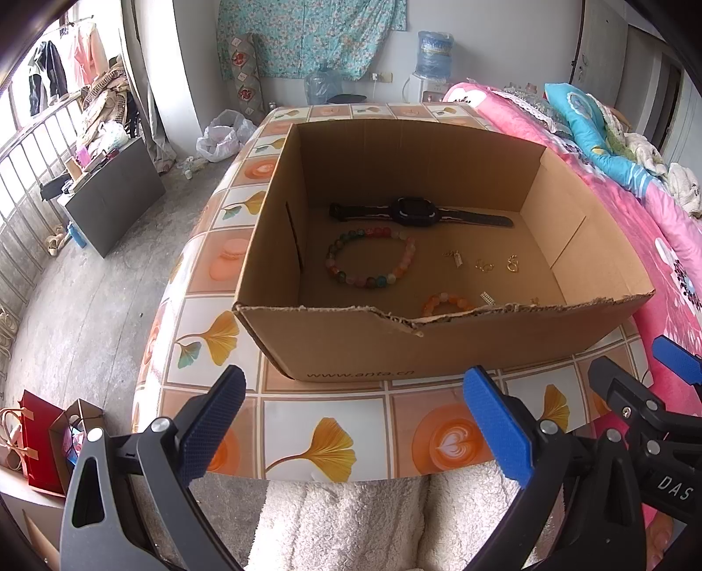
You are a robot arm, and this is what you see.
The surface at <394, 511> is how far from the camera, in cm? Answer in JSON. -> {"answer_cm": 16}
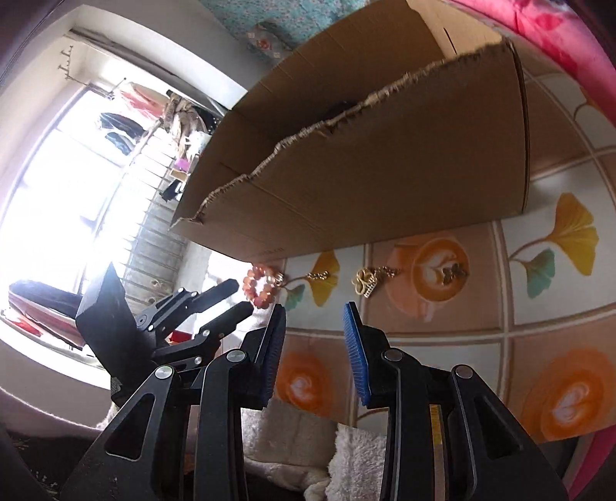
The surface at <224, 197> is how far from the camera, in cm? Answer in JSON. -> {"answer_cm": 12}
